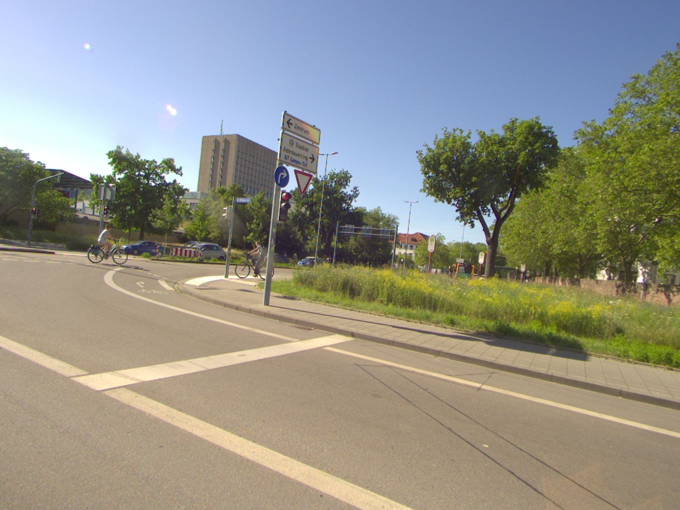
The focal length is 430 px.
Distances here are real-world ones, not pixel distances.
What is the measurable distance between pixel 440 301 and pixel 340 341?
5.59m

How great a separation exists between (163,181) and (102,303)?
165 ft

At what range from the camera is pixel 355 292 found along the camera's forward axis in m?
15.1

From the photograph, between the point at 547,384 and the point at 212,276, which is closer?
the point at 547,384

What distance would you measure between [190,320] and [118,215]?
52.8 m

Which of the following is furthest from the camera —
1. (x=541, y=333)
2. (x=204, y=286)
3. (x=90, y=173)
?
(x=90, y=173)

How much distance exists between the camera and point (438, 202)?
1146 inches

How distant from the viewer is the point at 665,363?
9.56m

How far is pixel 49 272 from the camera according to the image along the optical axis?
13914mm

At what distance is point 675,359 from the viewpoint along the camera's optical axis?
9.53m

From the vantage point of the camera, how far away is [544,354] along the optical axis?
9.54 m

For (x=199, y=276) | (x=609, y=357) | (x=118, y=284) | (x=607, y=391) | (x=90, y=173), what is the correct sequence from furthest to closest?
(x=90, y=173), (x=199, y=276), (x=118, y=284), (x=609, y=357), (x=607, y=391)

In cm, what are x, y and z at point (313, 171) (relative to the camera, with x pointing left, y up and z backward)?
(82, 240, -1290)

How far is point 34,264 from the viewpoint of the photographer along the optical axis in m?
15.5

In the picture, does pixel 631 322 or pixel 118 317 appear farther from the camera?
pixel 631 322

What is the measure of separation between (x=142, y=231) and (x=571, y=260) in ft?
191

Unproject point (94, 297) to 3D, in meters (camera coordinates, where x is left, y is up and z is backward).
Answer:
(6.12, -1.02, -10.31)

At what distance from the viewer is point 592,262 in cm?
6433

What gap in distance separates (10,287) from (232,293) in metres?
6.05

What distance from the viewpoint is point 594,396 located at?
7161 mm

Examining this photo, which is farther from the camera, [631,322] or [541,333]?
[631,322]

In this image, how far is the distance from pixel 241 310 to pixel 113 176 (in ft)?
156

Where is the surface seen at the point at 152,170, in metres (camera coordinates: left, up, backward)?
(24.17, 10.47, -54.23)
